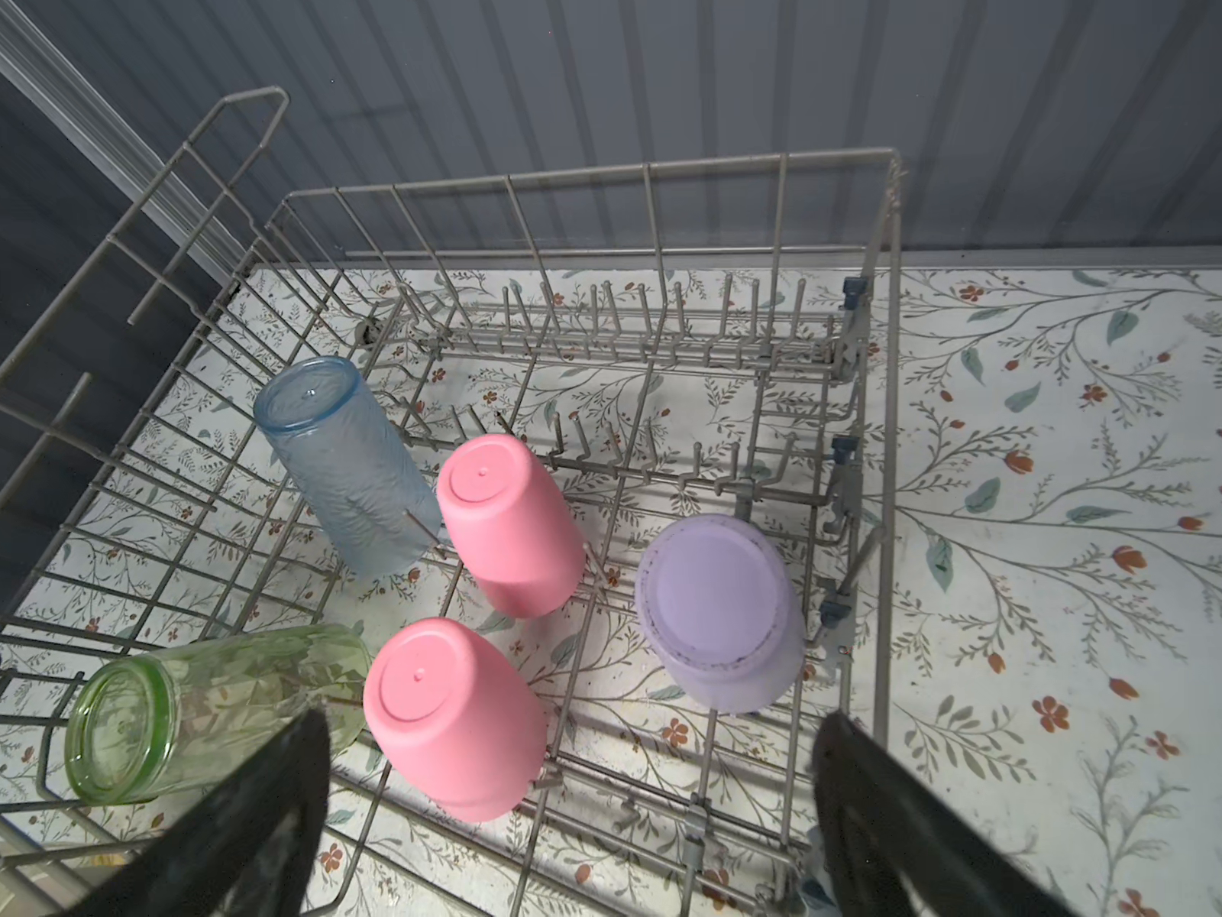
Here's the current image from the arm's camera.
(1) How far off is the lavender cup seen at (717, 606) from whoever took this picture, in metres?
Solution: 0.197 m.
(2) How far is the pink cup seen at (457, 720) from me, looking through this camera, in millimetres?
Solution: 236 mm.
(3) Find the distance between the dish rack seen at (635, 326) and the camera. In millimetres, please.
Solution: 503 mm.
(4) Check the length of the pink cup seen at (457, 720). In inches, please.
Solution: 4.4 in.
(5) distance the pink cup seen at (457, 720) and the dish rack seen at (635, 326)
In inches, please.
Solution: 14.6 in.
